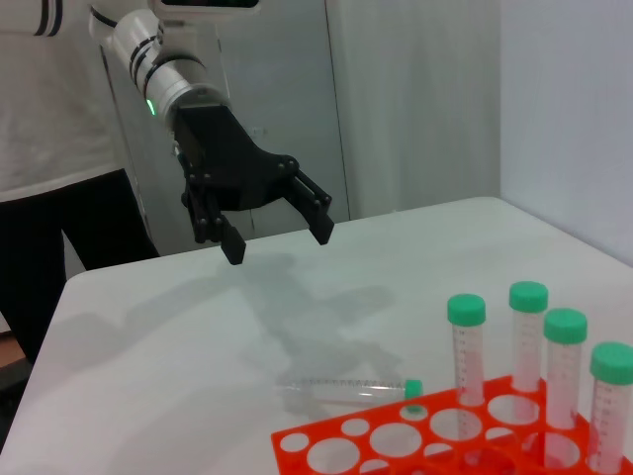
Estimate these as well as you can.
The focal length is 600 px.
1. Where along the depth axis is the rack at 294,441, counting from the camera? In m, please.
About 0.382 m
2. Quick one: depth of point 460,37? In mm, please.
About 1007 mm
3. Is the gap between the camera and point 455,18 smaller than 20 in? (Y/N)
N
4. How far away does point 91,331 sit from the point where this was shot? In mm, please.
About 675 mm
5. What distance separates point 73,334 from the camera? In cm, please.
About 67.2 cm
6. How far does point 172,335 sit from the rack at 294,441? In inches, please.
About 11.9 in
